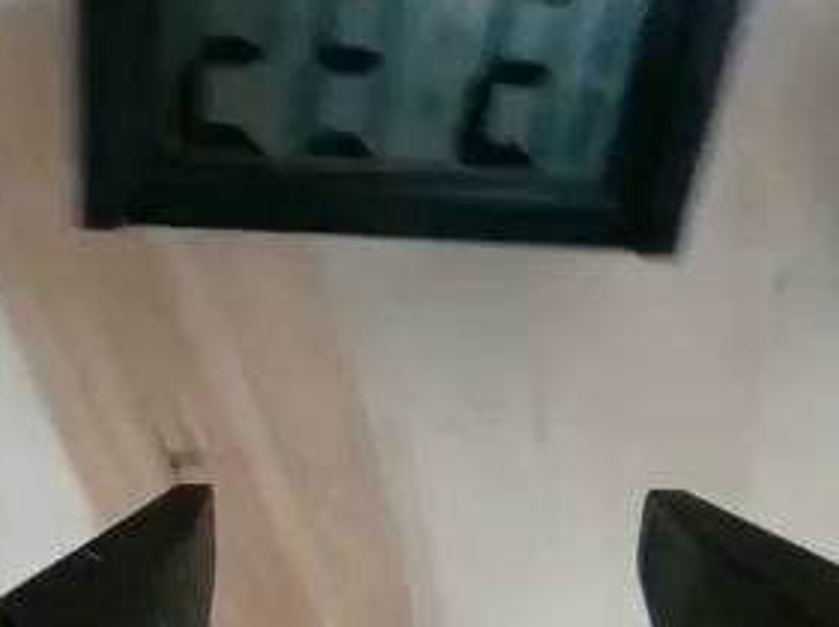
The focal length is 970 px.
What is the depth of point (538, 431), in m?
0.131
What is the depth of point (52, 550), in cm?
13.4
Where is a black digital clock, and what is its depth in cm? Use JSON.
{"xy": [407, 49], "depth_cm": 9.3}
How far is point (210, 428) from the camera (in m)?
0.126
